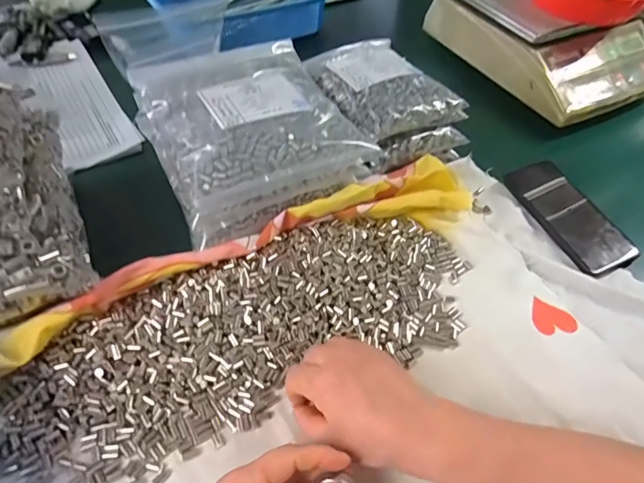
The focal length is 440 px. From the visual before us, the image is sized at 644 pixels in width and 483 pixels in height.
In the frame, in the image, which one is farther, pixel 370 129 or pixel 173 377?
pixel 370 129

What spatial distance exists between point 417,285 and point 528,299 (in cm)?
11.4

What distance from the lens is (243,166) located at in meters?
0.408

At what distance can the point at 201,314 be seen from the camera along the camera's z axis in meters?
0.394

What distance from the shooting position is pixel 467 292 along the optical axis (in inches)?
17.20

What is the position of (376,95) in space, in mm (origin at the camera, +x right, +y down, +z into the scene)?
(61, -164, 492)

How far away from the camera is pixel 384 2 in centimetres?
94.4

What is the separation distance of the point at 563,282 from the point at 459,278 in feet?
0.359

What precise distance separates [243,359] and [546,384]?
0.879 ft

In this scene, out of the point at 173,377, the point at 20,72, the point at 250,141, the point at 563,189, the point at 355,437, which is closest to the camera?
the point at 355,437

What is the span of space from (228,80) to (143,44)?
0.320 metres

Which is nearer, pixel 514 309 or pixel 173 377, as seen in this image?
pixel 173 377

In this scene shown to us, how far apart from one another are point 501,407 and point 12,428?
0.383 m

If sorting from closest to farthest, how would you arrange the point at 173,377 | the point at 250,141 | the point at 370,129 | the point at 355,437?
the point at 355,437 → the point at 173,377 → the point at 250,141 → the point at 370,129

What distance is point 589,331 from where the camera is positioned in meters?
0.405

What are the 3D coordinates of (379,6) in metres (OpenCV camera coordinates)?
(0.126, -0.511, 0.951)

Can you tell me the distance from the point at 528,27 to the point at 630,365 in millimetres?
470

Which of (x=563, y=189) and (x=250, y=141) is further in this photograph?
(x=563, y=189)

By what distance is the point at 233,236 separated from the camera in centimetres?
44.9

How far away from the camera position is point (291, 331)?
39.6 centimetres

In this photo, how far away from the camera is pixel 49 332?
365mm

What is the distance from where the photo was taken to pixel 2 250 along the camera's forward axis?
323 mm

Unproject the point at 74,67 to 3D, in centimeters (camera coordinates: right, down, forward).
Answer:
(-35.9, -25.5, 67.7)
